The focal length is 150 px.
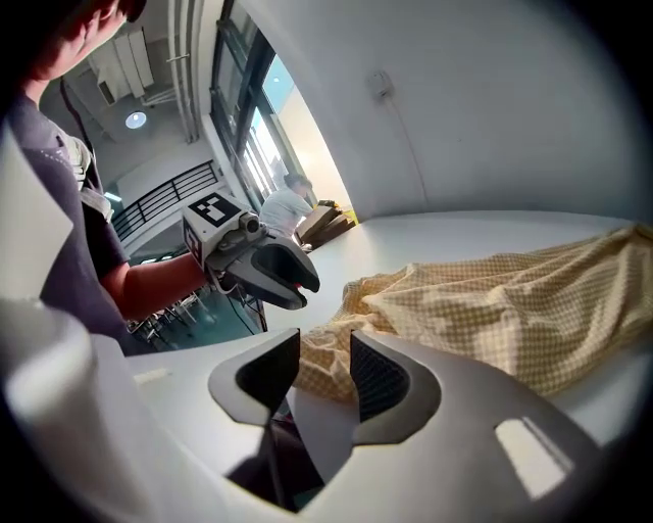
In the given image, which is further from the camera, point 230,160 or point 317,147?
point 230,160

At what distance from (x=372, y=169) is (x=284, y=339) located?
2.329ft

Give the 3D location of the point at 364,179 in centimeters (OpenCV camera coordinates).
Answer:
(17.5, -35.7, 65.9)

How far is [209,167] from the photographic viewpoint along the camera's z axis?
349.7 cm

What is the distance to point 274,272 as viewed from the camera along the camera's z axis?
0.231m

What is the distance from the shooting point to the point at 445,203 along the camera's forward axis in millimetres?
450

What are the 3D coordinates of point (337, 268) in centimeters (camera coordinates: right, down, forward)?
(2.9, 3.2, 42.3)

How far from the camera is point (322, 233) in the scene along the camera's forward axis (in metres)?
0.743

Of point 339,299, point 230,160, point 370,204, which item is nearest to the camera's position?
point 339,299

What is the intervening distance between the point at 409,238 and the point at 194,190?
17.371ft

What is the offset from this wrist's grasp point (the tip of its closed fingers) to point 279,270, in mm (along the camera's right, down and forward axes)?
(-66, -32, 122)

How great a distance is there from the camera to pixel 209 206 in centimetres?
16.9

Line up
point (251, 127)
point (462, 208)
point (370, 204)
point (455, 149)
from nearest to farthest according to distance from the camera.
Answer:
point (455, 149) < point (462, 208) < point (370, 204) < point (251, 127)

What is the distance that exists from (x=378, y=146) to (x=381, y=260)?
0.488 metres

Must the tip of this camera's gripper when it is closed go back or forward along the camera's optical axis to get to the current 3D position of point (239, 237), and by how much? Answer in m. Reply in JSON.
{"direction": "forward", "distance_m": 0.079}

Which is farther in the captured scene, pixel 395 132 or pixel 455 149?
pixel 395 132

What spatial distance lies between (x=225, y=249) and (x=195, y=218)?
0.178ft

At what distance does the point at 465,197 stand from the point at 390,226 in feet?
0.916

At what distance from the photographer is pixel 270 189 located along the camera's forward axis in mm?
2246

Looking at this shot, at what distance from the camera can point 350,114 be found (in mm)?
513

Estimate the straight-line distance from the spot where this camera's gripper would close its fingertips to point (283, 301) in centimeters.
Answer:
6.7

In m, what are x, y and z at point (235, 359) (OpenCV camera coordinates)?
(-0.040, 0.045, 0.054)

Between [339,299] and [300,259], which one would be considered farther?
[339,299]

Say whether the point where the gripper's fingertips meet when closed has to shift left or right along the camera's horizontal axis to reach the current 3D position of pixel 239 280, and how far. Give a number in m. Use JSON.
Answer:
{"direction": "left", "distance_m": 0.095}

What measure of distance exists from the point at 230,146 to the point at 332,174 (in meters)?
3.059

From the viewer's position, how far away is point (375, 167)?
58.6 cm

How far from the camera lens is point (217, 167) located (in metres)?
3.434
